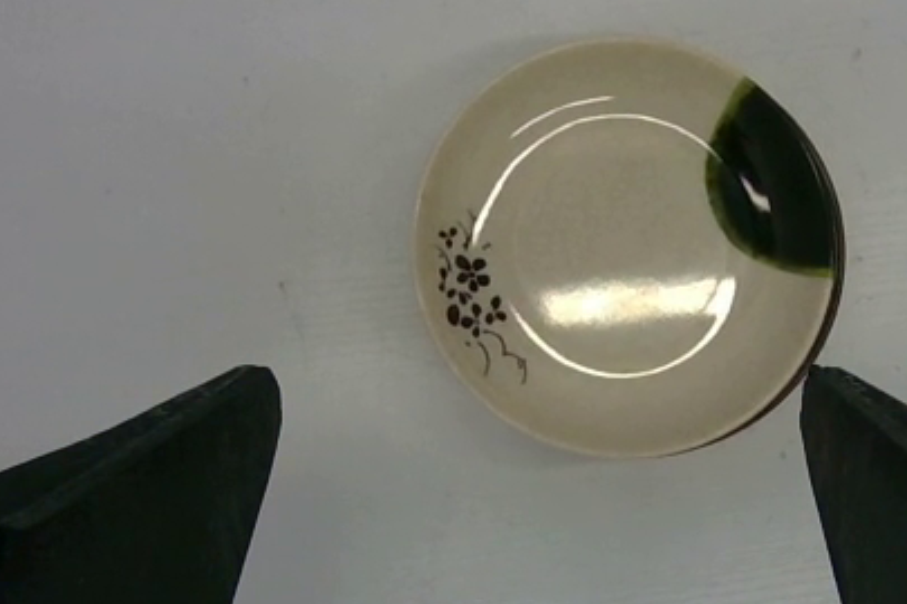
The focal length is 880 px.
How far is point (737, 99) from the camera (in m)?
0.315
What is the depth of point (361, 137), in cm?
37.6
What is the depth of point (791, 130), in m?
0.313
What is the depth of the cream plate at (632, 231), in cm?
31.1
